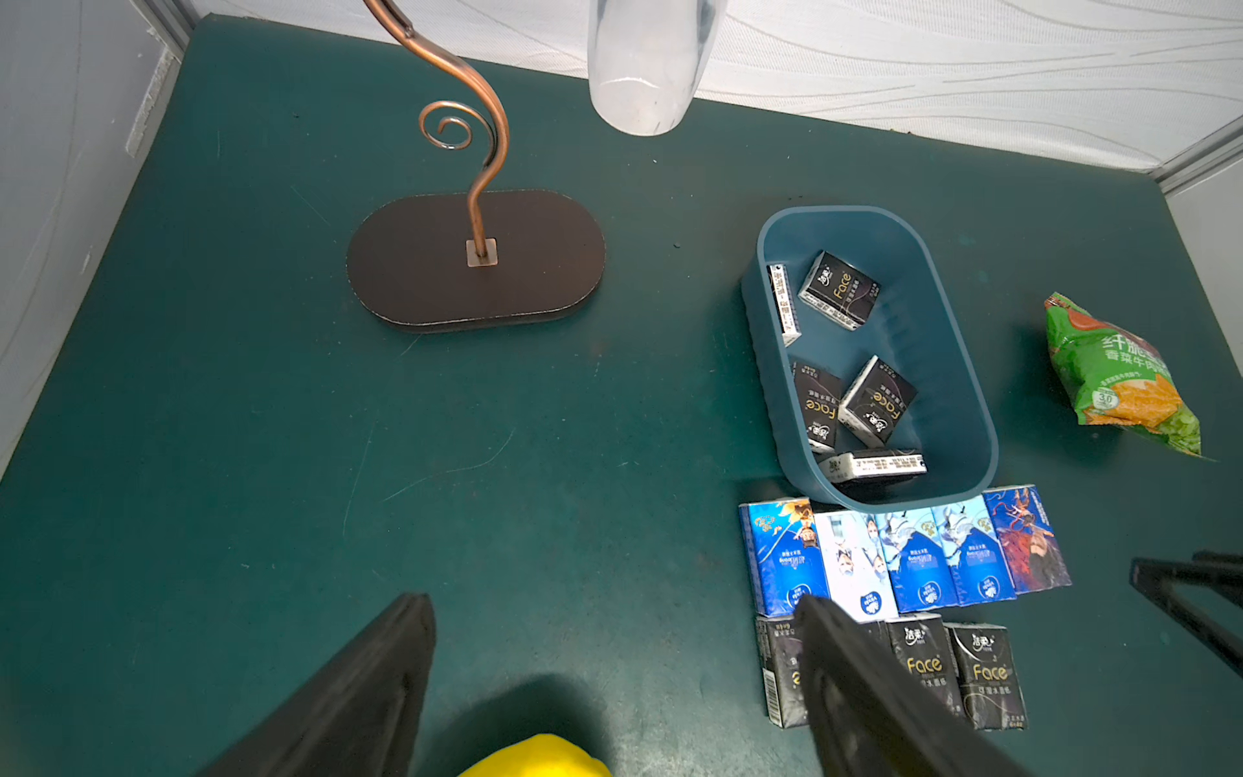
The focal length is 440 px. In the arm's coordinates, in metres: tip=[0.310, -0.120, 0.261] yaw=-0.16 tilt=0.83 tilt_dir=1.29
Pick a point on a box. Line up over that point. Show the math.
Box: at (1016, 508)
Going straight down, the gripper lands at: (569, 571)
Error right in the picture ~ 0.364 m
Error up in the picture ~ 0.044 m
Picture right, in the arm's axes = (cos(yaw), sin(yaw)) = (cos(-0.16), sin(-0.16)) = (0.987, -0.159)
Picture up, in the arm's axes = (-sin(yaw), cos(yaw)) = (0.159, 0.987)
Move = error right * picture right + error up * picture up = 0.364 * (0.987, -0.159) + 0.044 * (0.159, 0.987) = (0.366, -0.014) m
Target = tip + move = (0.310, -0.120) + (0.366, -0.014) = (0.676, -0.134) m
Length of the move = sqrt(0.366**2 + (-0.014)**2) = 0.366 m
Lined up before the move (within 0.02 m)? 0.366 >= 0.02, so no
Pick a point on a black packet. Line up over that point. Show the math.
Black packet: at (981, 640)
Going straight down, the gripper lands at: (569, 571)
Error right in the picture ~ 0.308 m
Error up in the picture ~ -0.045 m
Picture right, in the arm's axes = (cos(yaw), sin(yaw)) = (cos(-0.16), sin(-0.16)) = (0.987, -0.159)
Picture up, in the arm's axes = (-sin(yaw), cos(yaw)) = (0.159, 0.987)
Move = error right * picture right + error up * picture up = 0.308 * (0.987, -0.159) + (-0.045) * (0.159, 0.987) = (0.297, -0.093) m
Target = tip + move = (0.310, -0.120) + (0.297, -0.093) = (0.607, -0.213) m
Length of the move = sqrt(0.297**2 + (-0.093)**2) = 0.311 m
Lined up before the move (within 0.02 m)? 0.311 >= 0.02, so no
